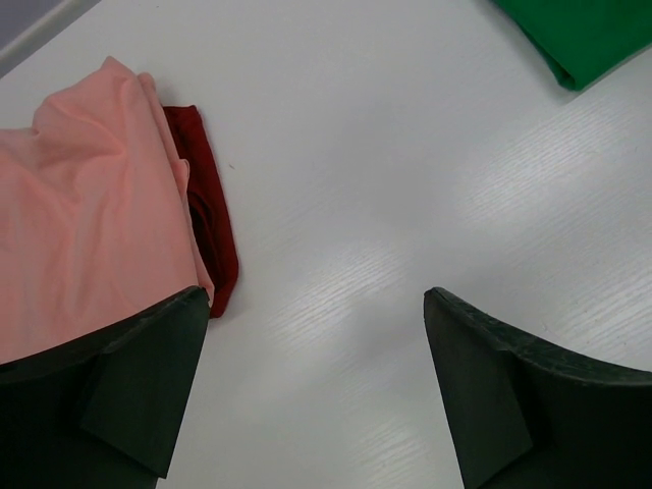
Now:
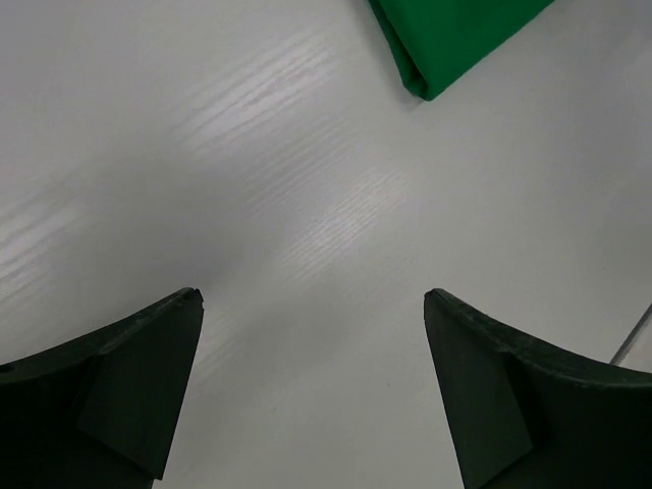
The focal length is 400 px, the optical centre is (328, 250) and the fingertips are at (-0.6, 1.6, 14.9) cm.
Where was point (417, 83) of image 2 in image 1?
[568, 80]
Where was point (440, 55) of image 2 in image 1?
[588, 54]
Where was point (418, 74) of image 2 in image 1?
[567, 74]
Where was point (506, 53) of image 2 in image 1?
out of view
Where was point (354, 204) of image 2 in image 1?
[510, 175]
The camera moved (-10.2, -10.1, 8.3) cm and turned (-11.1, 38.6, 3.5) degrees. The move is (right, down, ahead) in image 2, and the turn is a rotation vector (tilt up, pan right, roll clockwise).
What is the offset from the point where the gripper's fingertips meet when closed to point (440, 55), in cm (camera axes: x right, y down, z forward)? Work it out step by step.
Match in image 1: (588, 54)
Lens distortion: small
With the camera's turn undone = (588, 54) rotated by (11.1, -38.6, -3.5) degrees = (285, -19)
Parallax in x = 285 - 440 = -155 px
Pixels from centre = 285 - 328 = -43 px
Depth = (focal length × move right - pixels from centre × move ahead) / parallax = (400 × (-10.2) - (-43) × 8.3) / (-155) = (-4080 - (-356.9)) / (-155) = -3723.1 / (-155) = 24.0 cm
Right of the camera = (x - centre x) × depth / focal length = (440 - 328) × 24.0 / 400 = 6.7 cm
Down from the camera = (y - centre y) × depth / focal length = (55 - 250) × 24.0 / 400 = -11.7 cm
From the fingertips = (right, down, depth) - fingertips = (6.7, -11.7, 24.0) - (-0.6, 1.6, 14.9) = (7.3, -13.3, 9.1) cm
Between the fingers? no
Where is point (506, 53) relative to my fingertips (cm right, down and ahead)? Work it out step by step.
Match in image 1: out of view, so can't triangulate
Depth by eye ≈ 29.7 cm
Right of the camera ≈ 13.4 cm
Down from the camera ≈ -14.8 cm
From the fingertips = (right, down, depth) - fingertips = (13.4, -14.8, 29.7) - (-0.6, 1.6, 14.9) = (14.0, -16.4, 14.8) cm
Between the fingers? no
